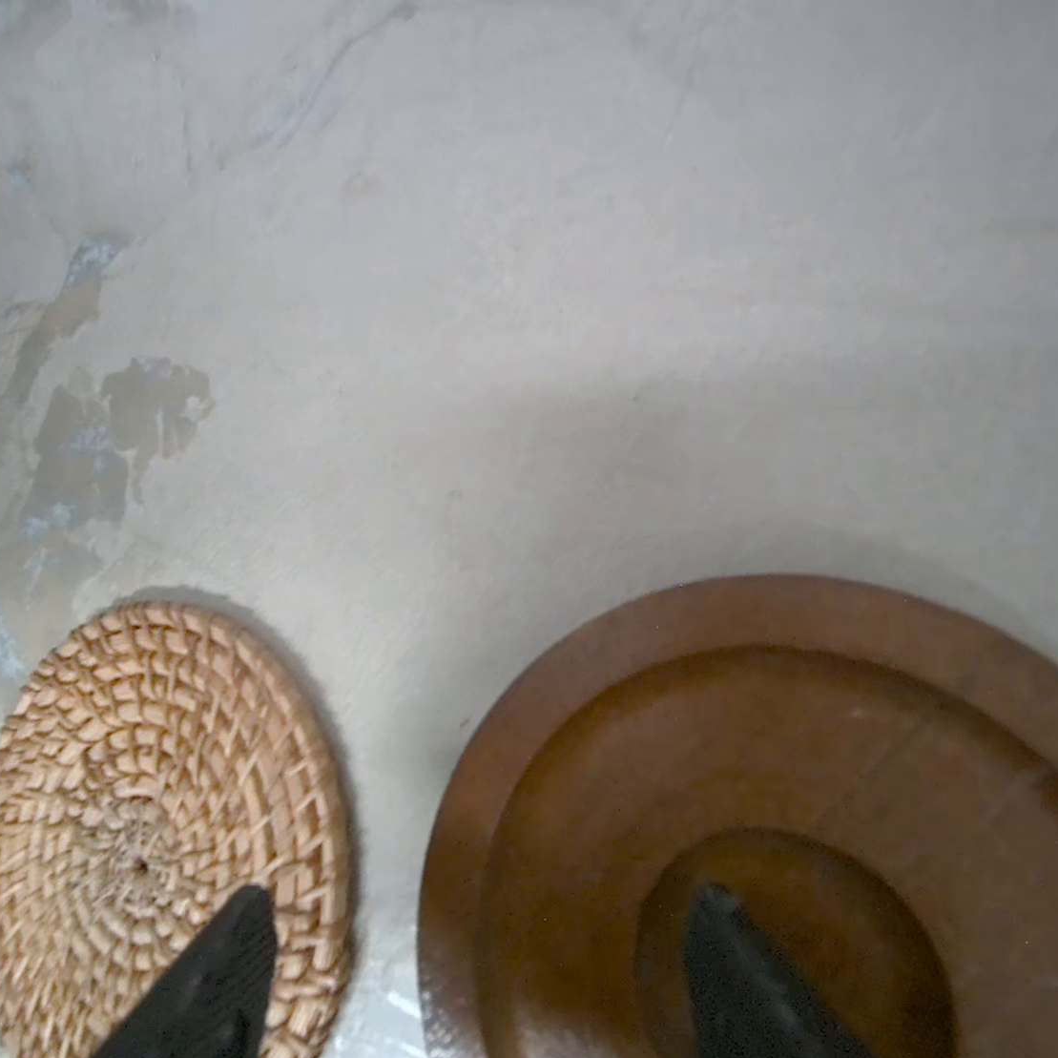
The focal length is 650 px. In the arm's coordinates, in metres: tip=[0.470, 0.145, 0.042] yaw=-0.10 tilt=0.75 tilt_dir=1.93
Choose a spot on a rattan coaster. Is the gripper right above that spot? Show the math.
Rattan coaster: at (129, 774)
Spot straight below the gripper: (500, 909)
Error right in the picture ≈ -0.089 m
Error up in the picture ≈ 0.016 m
Picture right, in the arm's axes = (cos(yaw), sin(yaw)) = (cos(-0.10), sin(-0.10)) = (0.995, -0.100)
Picture up, in the arm's axes = (-sin(yaw), cos(yaw)) = (0.100, 0.995)
Move = error right · picture right + error up · picture up = -0.089 · (0.995, -0.100) + 0.016 · (0.100, 0.995) = (-0.087, 0.025) m
Goal = tip + move = (0.470, 0.145) + (-0.087, 0.025) = (0.383, 0.170) m
Distance to move = √((-0.087)² + 0.025²) = 0.091 m
Lined up (within 0.02 m)? 0.091 ≥ 0.02, so no
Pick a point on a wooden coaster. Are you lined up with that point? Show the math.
Wooden coaster: at (964, 714)
Spot straight below the gripper: (500, 909)
Error right in the picture ≈ 0.065 m
Error up in the picture ≈ 0.030 m
Picture right, in the arm's axes = (cos(yaw), sin(yaw)) = (cos(-0.10), sin(-0.10)) = (0.995, -0.100)
Picture up, in the arm's axes = (-sin(yaw), cos(yaw)) = (0.100, 0.995)
Move = error right · picture right + error up · picture up = 0.065 · (0.995, -0.100) + 0.030 · (0.100, 0.995) = (0.068, 0.023) m
Goal = tip + move = (0.470, 0.145) + (0.068, 0.023) = (0.538, 0.168) m
Distance to move = √(0.068² + 0.023²) = 0.072 m
Lined up (within 0.02 m)? 0.072 ≥ 0.02, so no
